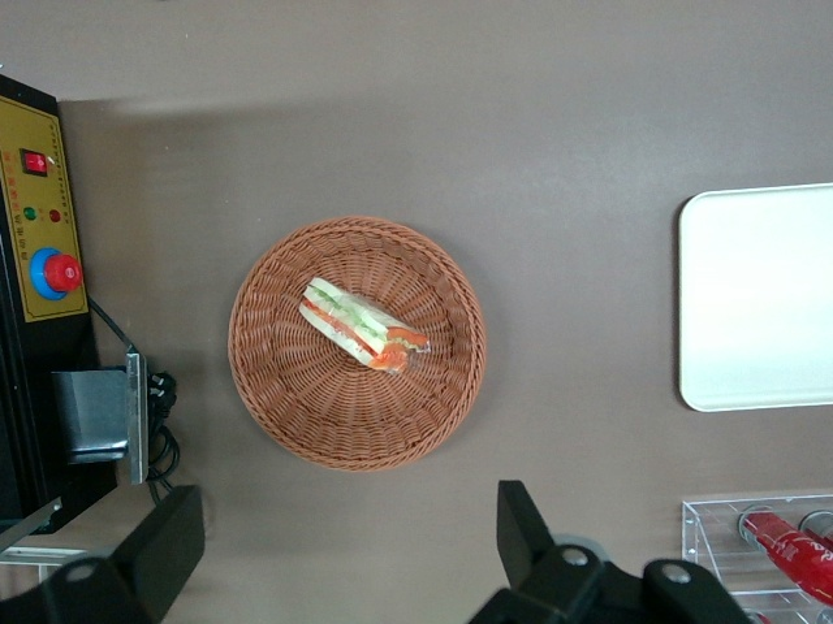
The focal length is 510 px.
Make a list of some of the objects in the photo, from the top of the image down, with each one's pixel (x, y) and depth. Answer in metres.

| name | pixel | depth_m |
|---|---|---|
| white tray | [756, 265] | 0.596 |
| black yellow control box | [46, 328] | 0.544 |
| wrapped sandwich | [376, 339] | 0.493 |
| round wicker basket | [307, 394] | 0.616 |
| metal bracket | [104, 412] | 0.574 |
| red soda can | [803, 559] | 0.540 |
| metal bracket | [46, 559] | 0.661 |

